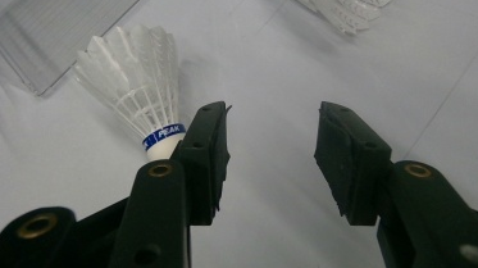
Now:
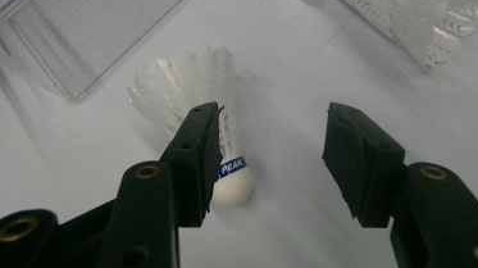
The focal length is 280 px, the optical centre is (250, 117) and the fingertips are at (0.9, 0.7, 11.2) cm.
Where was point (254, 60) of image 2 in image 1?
[201, 46]
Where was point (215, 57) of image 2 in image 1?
[150, 35]
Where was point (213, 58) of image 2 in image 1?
[148, 35]
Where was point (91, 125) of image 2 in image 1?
[56, 116]
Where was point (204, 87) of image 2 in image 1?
[139, 60]
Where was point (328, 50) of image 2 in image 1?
[266, 30]
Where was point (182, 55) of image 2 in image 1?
[117, 32]
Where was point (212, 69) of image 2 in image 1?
[146, 45]
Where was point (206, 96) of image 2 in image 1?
[143, 71]
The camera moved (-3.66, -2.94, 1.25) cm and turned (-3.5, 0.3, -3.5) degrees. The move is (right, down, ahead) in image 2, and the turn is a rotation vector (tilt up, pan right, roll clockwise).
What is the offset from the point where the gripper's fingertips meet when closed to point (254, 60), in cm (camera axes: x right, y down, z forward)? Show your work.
Same point in image 1: (201, 46)
Lens distortion: small
With the camera's turn undone = (201, 46) rotated by (3.5, -0.3, 3.5) degrees = (204, 24)
Parallax in x = 204 - 254 = -50 px
Pixels from centre = 204 - 250 = -46 px
Depth = (focal length · move right - pixels from centre · move ahead) / parallax = (280 · (-3.66) - (-46) · 1.25) / (-50) = (-1024.8 - (-57.5)) / (-50) = -967.3 / (-50) = 19.3 cm
Right of the camera = (x - centre x) · depth / focal length = (254 - 250) · 19.3 / 280 = 0.3 cm
Down from the camera = (y - centre y) · depth / focal length = (60 - 117) · 19.3 / 280 = -3.9 cm
Offset = (right, down, depth) - fingertips = (0.3, -3.9, 19.3) - (0.9, 0.7, 11.2) = (-0.6, -4.6, 8.1) cm
Between the fingers? no
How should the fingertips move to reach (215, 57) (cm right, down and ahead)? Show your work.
Same point in image 1: (150, 35)
Lens distortion: small
With the camera's turn undone = (150, 35) rotated by (3.5, -0.3, 3.5) degrees = (152, 10)
Parallax in x = 152 - 215 = -63 px
Pixels from centre = 152 - 250 = -98 px
Depth = (focal length · move right - pixels from centre · move ahead) / parallax = (280 · (-3.66) - (-98) · 1.25) / (-63) = (-1024.8 - (-122.5)) / (-63) = -902.3 / (-63) = 14.3 cm
Right of the camera = (x - centre x) · depth / focal length = (215 - 250) · 14.3 / 280 = -1.8 cm
Down from the camera = (y - centre y) · depth / focal length = (57 - 117) · 14.3 / 280 = -3.1 cm
Offset = (right, down, depth) - fingertips = (-1.8, -3.1, 14.3) - (0.9, 0.7, 11.2) = (-2.7, -3.8, 3.1) cm
Between the fingers? no
